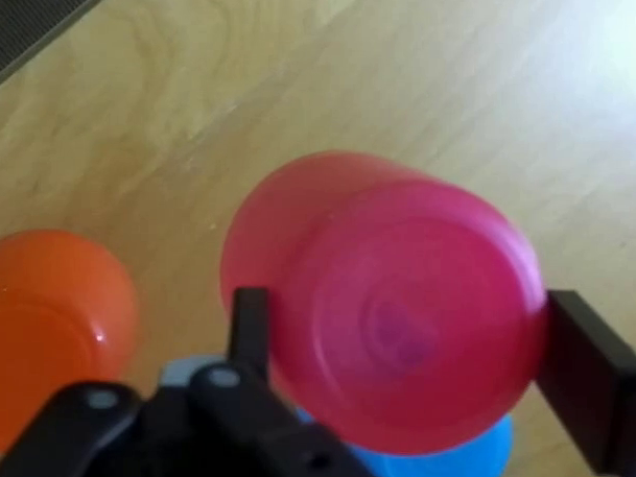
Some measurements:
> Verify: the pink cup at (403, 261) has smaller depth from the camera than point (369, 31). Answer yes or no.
Yes.
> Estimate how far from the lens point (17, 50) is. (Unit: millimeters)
985mm from the camera.
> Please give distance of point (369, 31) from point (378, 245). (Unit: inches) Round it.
Around 8in, point to point.
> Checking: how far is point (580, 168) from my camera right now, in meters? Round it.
About 0.37m.
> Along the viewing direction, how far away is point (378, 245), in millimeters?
Depth: 154mm.
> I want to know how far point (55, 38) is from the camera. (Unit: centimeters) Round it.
Estimated at 31cm.
